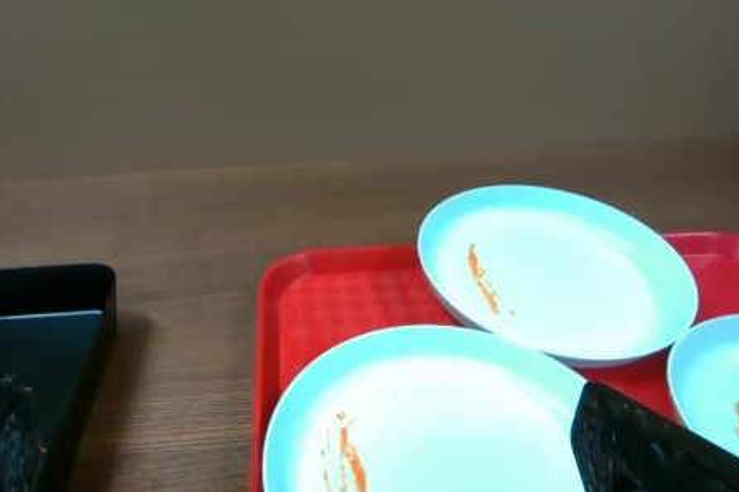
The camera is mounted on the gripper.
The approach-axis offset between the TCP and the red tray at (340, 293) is 265 mm.
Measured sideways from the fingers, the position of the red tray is 26 mm to the right.
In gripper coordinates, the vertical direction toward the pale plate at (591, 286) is down.
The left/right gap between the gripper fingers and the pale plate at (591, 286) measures 206 mm to the right.
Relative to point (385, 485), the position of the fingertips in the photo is higher.
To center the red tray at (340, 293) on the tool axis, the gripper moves 26 mm to the right and 150 mm down.
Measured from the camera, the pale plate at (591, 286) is 386 mm away.
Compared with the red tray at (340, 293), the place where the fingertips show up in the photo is lower.
